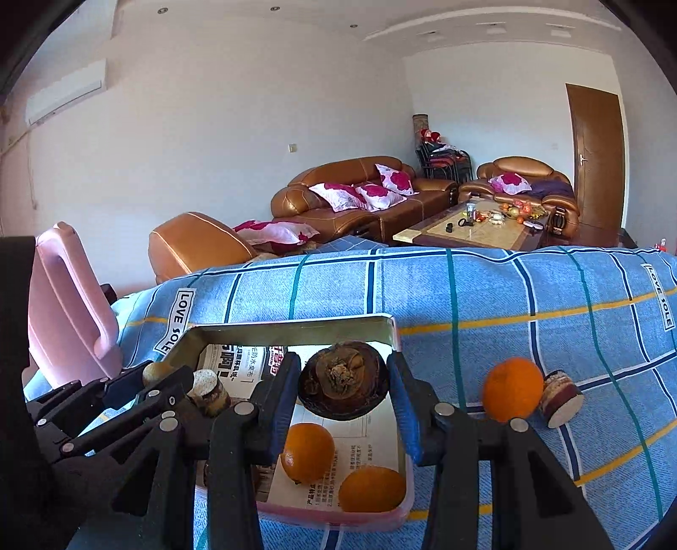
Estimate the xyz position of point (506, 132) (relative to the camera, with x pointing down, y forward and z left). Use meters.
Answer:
(-2.310, 2.682, -2.390)

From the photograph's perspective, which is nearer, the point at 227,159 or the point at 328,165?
the point at 227,159

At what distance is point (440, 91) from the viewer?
9.838 feet

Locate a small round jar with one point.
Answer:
[561,398]

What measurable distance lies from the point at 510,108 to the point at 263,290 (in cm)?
423.6

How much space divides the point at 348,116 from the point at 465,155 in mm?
1841

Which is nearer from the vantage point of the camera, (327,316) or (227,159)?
(327,316)

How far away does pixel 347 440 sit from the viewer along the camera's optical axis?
0.158m

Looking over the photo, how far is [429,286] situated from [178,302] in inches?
11.76

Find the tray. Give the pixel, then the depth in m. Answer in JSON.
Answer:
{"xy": [296, 325], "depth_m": 0.216}

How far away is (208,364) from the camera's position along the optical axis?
0.766ft

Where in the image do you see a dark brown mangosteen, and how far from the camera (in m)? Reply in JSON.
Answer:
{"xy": [343, 379], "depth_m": 0.106}

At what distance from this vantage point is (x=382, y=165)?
2862 mm

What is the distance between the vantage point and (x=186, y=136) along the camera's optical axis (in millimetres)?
1605

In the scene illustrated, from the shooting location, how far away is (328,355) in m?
0.114

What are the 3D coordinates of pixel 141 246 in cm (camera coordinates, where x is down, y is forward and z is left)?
(-36.0, 162.8, 161.7)

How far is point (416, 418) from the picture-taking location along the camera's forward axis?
0.070 metres

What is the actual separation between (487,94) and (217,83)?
11.728 feet

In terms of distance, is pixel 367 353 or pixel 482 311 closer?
pixel 367 353

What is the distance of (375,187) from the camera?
7.861 feet
